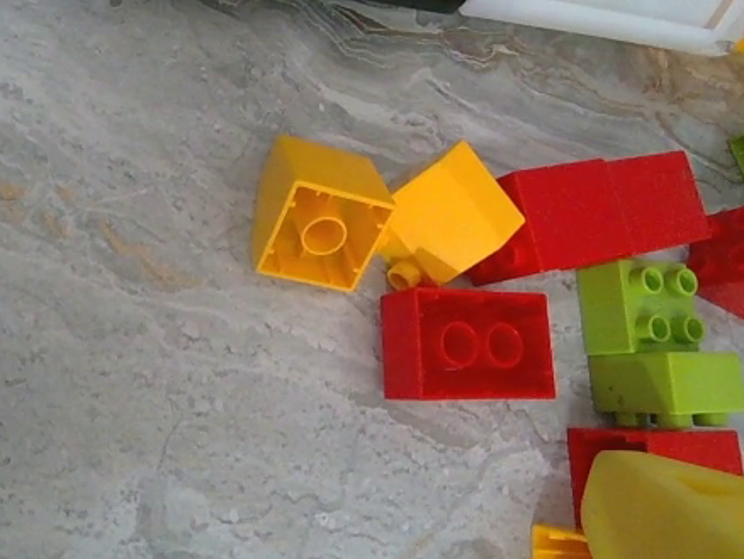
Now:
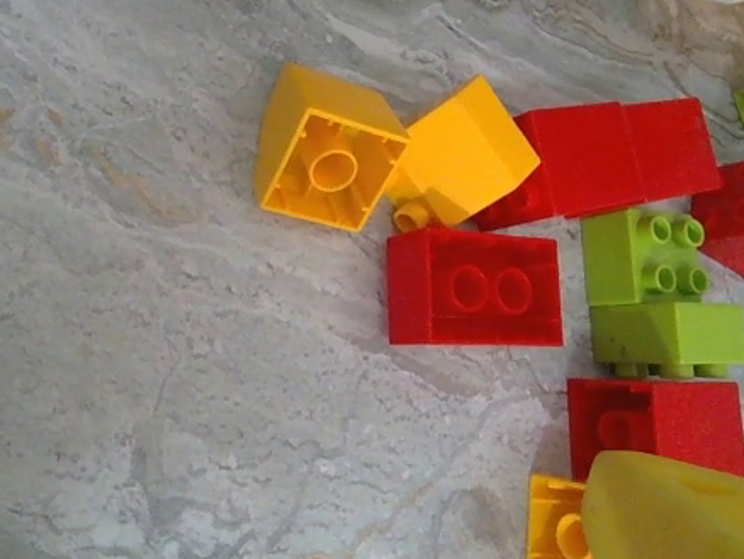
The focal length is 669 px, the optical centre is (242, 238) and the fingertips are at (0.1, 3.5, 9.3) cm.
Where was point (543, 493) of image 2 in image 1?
[545, 544]
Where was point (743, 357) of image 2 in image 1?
[742, 405]
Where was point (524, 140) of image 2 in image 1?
[508, 200]
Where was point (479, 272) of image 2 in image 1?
[469, 328]
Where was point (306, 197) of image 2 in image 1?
[301, 260]
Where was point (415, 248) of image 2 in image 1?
[405, 307]
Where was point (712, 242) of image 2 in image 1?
[710, 289]
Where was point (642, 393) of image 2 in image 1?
[639, 443]
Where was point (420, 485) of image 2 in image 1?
[420, 537]
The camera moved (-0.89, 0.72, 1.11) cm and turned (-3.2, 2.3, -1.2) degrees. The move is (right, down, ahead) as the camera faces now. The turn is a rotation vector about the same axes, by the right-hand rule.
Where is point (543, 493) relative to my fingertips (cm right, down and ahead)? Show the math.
Match in image 1: (545, 544)
Lens distortion: small
With the camera's turn undone = (545, 544) rotated by (3.2, -2.3, 1.2) degrees = (501, 501)
Disparity in x = 501 - 543 = -42 px
Pixels from centre = 501 - 242 = 259 px
Depth = (focal length × move right - pixels from centre × move ahead) / disparity = (669 × (-0.89) - 259 × 1.11) / (-42) = (-595.41 - 287.49) / (-42) = -882.9 / (-42) = 21.0 cm
Right of the camera = (x - centre x) × depth / focal length = (543 - 242) × 21.0 / 669 = 9.4 cm
Down from the camera = (y - centre y) × depth / focal length = (493 - 238) × 21.0 / 669 = 8.0 cm
Offset = (right, down, depth) - fingertips = (9.4, 8.0, 21.0) - (0.1, 3.5, 9.3) = (9.3, 4.5, 11.7) cm
If I closed now, would that point be between the fingertips? no
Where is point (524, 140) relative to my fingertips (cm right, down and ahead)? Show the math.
Match in image 1: (508, 200)
Lens distortion: small
With the camera's turn undone = (508, 200) rotated by (3.2, -2.3, 1.2) degrees = (480, 168)
Disparity in x = 480 - 524 = -44 px
Pixels from centre = 480 - 242 = 238 px
Depth = (focal length × move right - pixels from centre × move ahead) / disparity = (669 × (-0.89) - 238 × 1.11) / (-44) = (-595.41 - 264.18) / (-44) = -859.59 / (-44) = 19.5 cm
Right of the camera = (x - centre x) × depth / focal length = (524 - 242) × 19.5 / 669 = 8.2 cm
Down from the camera = (y - centre y) × depth / focal length = (140 - 238) × 19.5 / 669 = -2.9 cm
Offset = (right, down, depth) - fingertips = (8.2, -2.9, 19.5) - (0.1, 3.5, 9.3) = (8.1, -6.4, 10.2) cm
If I closed now, would that point be between the fingertips? no
